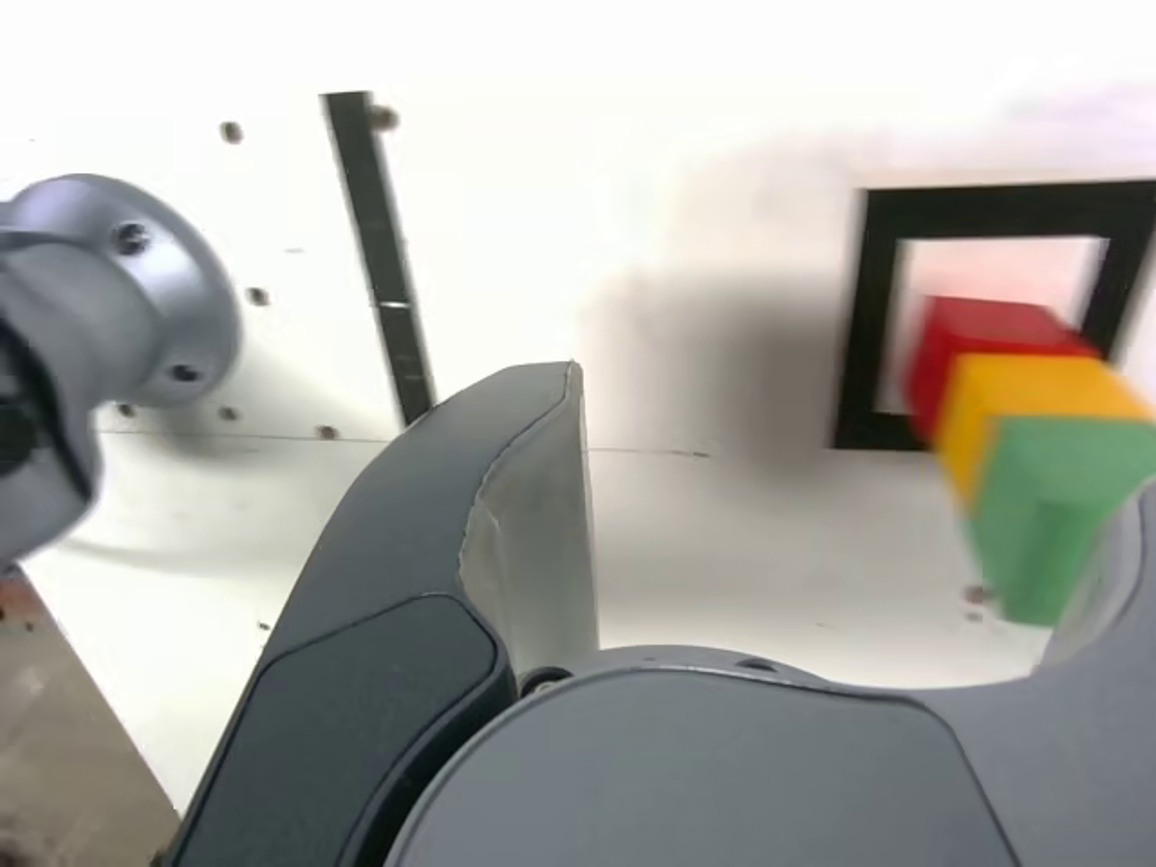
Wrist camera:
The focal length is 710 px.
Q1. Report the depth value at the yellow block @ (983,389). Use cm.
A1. 20.7

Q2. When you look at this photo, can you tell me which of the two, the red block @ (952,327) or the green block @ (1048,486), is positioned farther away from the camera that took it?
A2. red block

